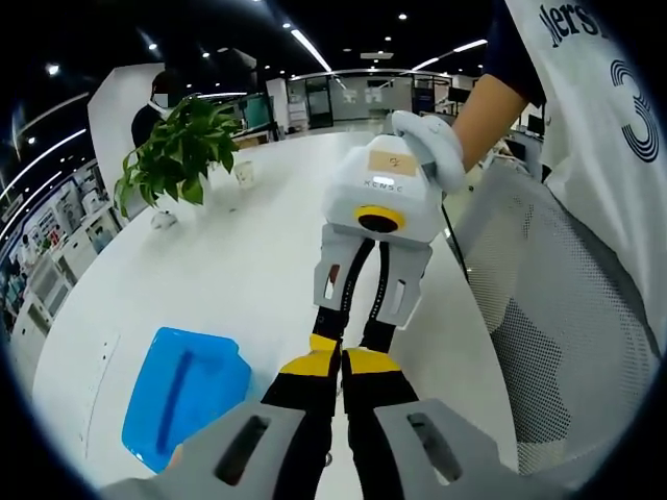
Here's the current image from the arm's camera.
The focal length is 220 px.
- How far back from the lens is the surface at (263, 146)?
- Around 142 cm.
- Give the depth of the surface at (383, 85) relative to the camera.
- Around 470 cm.
- Tell me the distance from the viewpoint to the surface at (313, 129).
- Around 565 cm.
- When you look at this photo, can you tell me which of the two, the surface at (313, 64) or the surface at (273, 85), is positioned farther away from the camera that took it?
- The surface at (273, 85).
